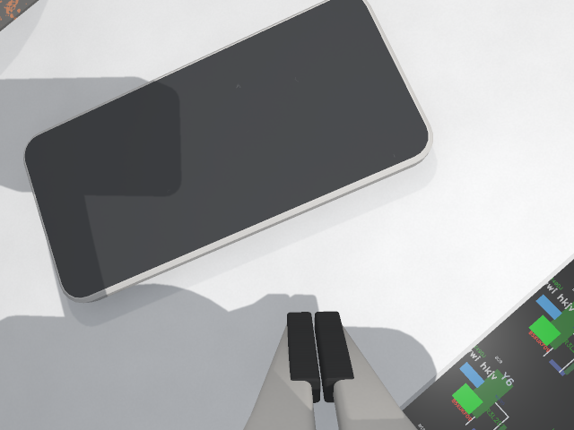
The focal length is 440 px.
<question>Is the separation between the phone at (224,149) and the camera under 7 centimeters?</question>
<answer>nope</answer>
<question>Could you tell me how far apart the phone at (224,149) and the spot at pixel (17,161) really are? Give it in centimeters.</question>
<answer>9.3</answer>
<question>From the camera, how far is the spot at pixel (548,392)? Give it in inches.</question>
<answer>29.0</answer>
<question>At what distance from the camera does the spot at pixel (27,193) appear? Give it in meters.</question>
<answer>0.182</answer>
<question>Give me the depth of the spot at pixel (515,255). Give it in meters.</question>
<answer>0.152</answer>
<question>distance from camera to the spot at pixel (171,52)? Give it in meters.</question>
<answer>0.182</answer>
